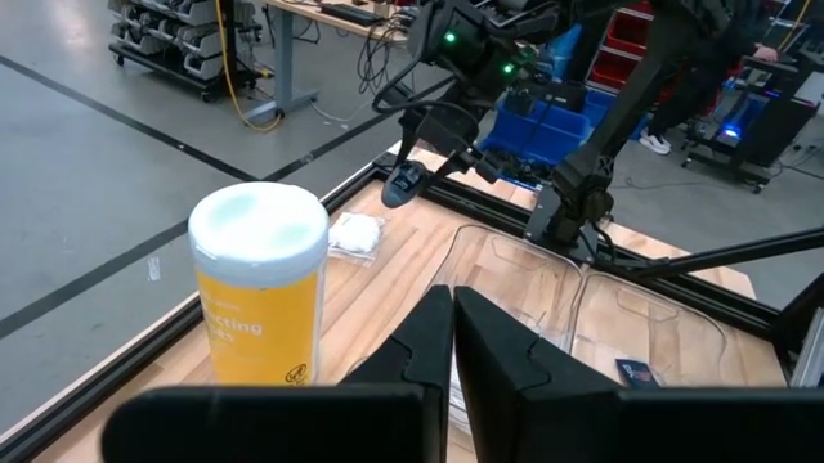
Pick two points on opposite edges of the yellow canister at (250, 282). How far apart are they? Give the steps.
Real size ≈ 9.4 cm
Edges: (197, 281), (322, 284)
Size in pixels = √((322 - 197)² + (284 - 281)²) = 125 px
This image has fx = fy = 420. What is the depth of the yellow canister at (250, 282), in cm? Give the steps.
Depth = focal length × real size / size in pixels = 420 × 9.4 / 125 = 31.6 cm
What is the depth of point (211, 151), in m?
2.355
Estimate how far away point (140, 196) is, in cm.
193.6
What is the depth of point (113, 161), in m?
2.095
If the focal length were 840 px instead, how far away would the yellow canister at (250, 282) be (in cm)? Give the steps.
Depth = focal length × real size / size in pixels = 840 × 9.4 / 125 = 63.2 cm
